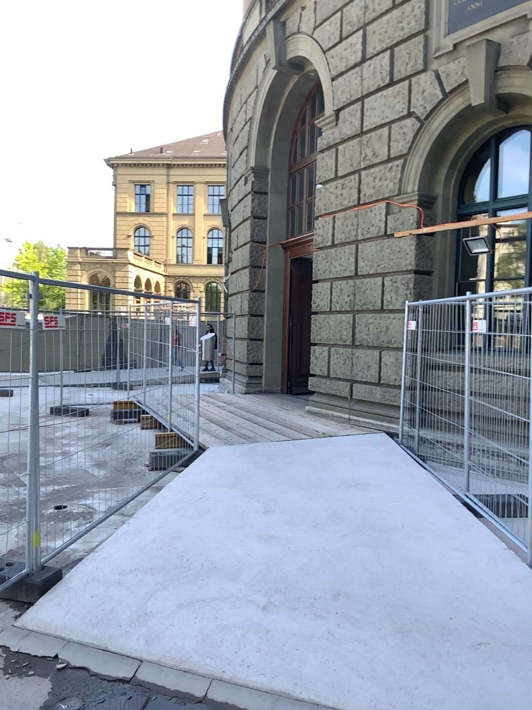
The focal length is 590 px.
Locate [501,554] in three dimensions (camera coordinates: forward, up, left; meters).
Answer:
(4.12, -1.45, -1.65)

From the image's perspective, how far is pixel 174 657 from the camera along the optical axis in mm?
2926

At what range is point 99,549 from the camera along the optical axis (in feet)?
13.4

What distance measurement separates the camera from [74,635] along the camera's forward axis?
10.0 feet

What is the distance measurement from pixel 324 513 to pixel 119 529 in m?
1.61

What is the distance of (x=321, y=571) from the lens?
380 cm

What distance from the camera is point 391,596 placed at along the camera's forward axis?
3494 mm

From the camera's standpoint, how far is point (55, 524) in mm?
4645

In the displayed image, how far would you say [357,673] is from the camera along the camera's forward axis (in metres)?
2.80

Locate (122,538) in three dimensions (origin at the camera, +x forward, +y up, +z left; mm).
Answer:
(4211, -1362, 1021)

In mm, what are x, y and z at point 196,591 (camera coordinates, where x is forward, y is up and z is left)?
(3543, -1462, 410)

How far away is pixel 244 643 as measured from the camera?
3.04m

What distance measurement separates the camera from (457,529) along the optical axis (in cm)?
452

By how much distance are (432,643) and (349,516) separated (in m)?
1.71
